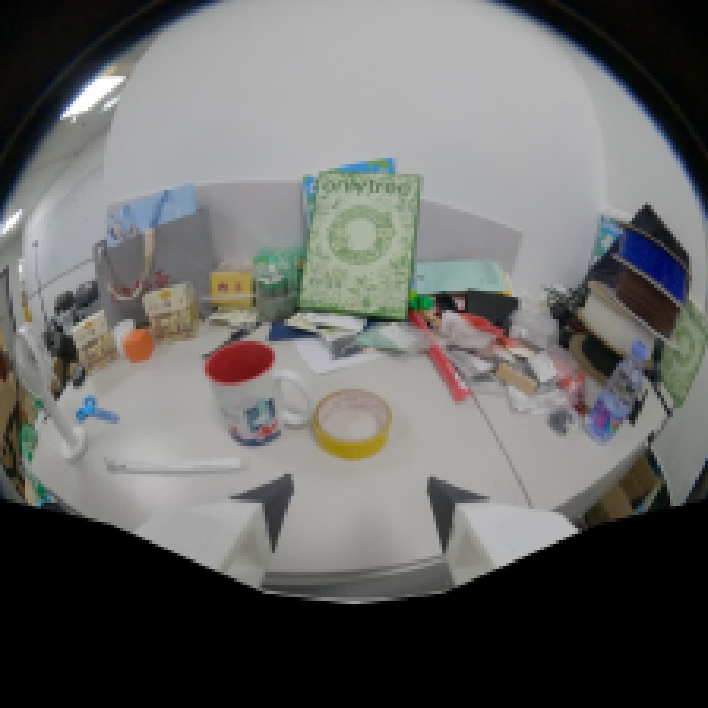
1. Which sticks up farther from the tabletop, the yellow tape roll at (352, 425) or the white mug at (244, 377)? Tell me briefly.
It's the white mug.
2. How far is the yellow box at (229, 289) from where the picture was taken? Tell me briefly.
Approximately 21.0 inches.
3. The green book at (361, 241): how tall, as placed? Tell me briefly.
I'd say 11.0 inches.
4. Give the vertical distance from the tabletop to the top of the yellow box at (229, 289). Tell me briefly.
Its top is 4.1 inches up.
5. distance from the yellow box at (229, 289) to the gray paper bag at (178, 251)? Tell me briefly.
Looks like 5.7 inches.
